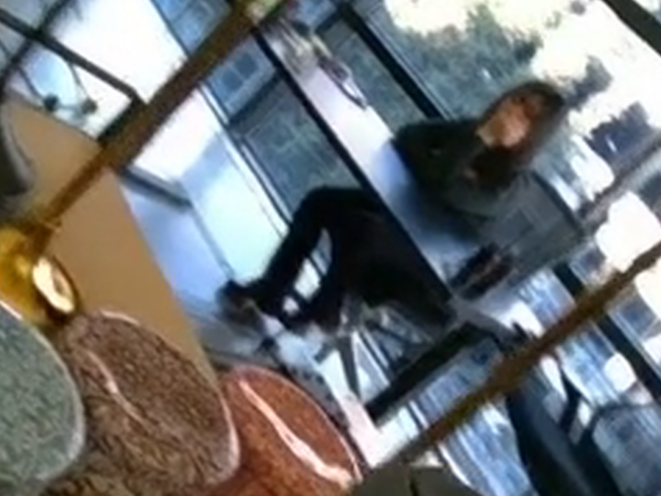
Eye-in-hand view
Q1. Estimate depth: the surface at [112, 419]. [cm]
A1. 22.6

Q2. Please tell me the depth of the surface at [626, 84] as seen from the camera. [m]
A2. 3.473

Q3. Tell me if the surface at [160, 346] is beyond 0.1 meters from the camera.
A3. yes

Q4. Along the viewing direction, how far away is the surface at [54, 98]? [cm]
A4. 314.1

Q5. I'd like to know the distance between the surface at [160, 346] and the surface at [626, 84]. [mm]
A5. 3461

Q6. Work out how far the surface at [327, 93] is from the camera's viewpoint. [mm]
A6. 2537

